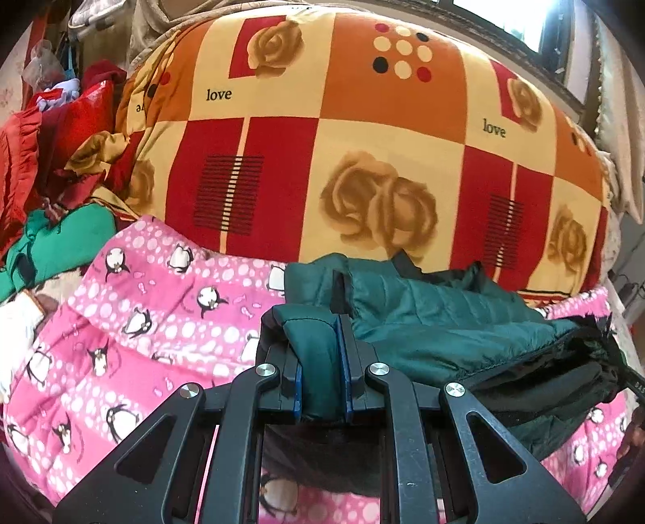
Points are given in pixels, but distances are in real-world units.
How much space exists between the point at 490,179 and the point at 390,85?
0.806 feet

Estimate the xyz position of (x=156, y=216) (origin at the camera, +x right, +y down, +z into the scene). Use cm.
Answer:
(-31.5, -9.3, 40.0)

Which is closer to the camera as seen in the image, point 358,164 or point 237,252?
point 358,164

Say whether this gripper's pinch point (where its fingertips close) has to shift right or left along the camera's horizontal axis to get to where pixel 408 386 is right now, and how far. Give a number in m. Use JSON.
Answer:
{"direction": "right", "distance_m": 0.029}

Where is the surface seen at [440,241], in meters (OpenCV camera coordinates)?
(0.208, -0.040, 0.393)

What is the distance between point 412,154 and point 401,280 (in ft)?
0.70

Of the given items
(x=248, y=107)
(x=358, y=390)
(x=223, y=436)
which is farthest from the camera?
(x=248, y=107)

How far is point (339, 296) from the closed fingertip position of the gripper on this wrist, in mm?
155

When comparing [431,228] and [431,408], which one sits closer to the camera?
[431,408]

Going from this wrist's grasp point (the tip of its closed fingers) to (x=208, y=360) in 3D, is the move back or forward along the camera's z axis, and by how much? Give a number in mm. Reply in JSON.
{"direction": "forward", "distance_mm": 121}

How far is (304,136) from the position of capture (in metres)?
0.38

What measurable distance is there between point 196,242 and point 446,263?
44.5cm

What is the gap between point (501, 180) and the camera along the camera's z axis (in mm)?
358

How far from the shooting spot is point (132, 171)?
0.38m

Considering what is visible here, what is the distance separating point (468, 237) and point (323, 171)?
27.8 centimetres

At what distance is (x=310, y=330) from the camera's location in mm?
97

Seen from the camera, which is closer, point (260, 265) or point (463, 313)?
point (463, 313)

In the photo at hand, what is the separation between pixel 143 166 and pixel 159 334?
0.34 meters

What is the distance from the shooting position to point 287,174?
39.0cm

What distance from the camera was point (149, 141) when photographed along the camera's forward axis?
0.37 metres

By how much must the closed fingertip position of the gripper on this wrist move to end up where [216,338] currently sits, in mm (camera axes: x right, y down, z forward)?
(-125, 56, 146)

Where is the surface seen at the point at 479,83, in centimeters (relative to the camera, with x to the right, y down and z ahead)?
(30.3, -34.1, 30.0)

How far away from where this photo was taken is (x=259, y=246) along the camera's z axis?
40.8 cm

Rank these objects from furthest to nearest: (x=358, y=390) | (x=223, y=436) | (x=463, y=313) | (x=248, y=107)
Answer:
(x=248, y=107) → (x=463, y=313) → (x=358, y=390) → (x=223, y=436)

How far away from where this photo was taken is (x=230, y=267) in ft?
1.23

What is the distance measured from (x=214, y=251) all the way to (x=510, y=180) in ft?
1.89

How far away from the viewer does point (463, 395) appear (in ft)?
0.20
